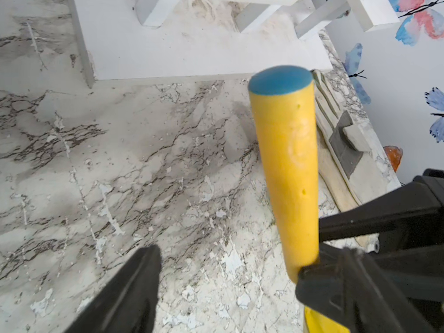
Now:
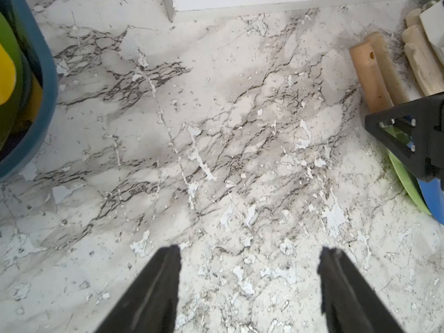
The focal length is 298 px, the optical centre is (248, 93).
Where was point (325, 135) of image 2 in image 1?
[226, 189]
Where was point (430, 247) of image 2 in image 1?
hidden
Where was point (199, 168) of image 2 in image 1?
[108, 224]
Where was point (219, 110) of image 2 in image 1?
[130, 168]
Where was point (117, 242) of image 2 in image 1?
[16, 304]
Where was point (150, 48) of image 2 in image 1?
[67, 111]
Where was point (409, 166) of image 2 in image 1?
hidden
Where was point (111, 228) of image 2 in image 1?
[11, 290]
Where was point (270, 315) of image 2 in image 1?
out of view
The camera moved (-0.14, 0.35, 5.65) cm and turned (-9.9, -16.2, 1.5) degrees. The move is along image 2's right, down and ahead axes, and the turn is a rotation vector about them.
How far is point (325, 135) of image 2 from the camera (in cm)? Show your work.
Match in image 1: (226, 189)
Lens distortion: small, but non-square pixels can throw off triangulation
Depth ≈ 29.7 cm
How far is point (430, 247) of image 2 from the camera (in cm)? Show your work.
Match in image 1: hidden, so can't triangulate
Depth ≈ 31.6 cm
